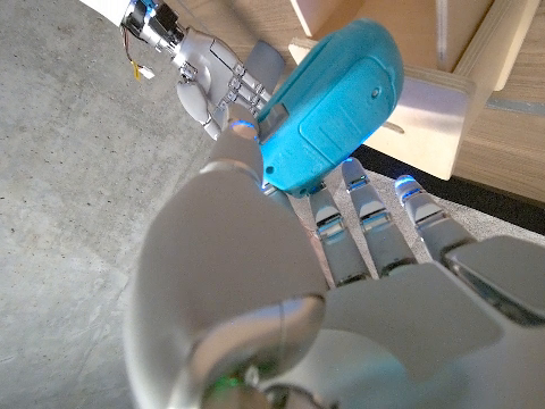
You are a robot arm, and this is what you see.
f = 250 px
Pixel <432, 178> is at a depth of 53.1 centimeters.
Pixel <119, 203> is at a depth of 88.3 centimeters.
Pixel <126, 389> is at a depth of 120.9 centimeters.
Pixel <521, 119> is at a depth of 27.6 centimeters.
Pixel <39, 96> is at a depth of 68.1 centimeters.
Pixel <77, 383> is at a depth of 105.1 centimeters.
